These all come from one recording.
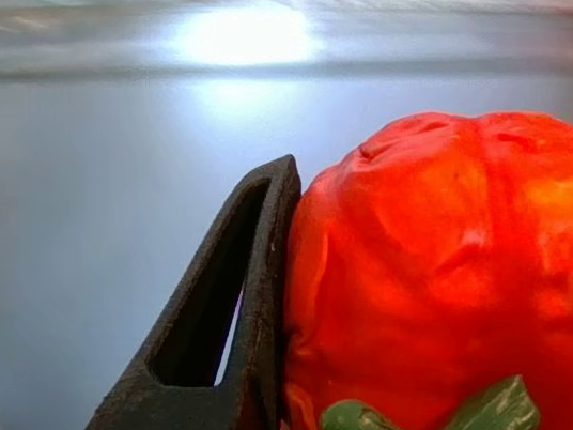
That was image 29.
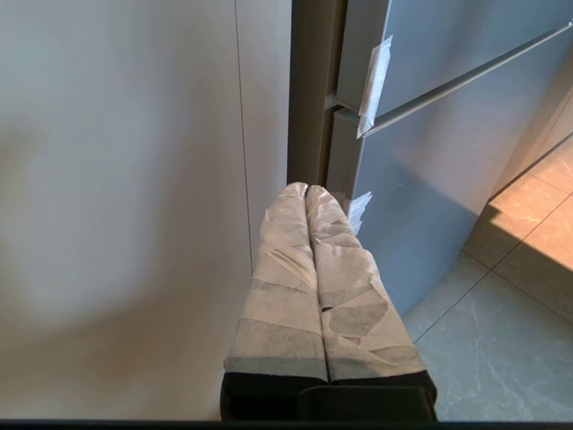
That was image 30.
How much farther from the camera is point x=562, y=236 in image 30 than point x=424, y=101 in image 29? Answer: 83.4 cm
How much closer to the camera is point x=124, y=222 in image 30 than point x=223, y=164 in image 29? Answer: 20.6 cm
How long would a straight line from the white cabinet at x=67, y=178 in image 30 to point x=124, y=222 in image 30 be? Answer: 8.0 cm
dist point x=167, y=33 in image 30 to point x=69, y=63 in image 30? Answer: 8.0 cm
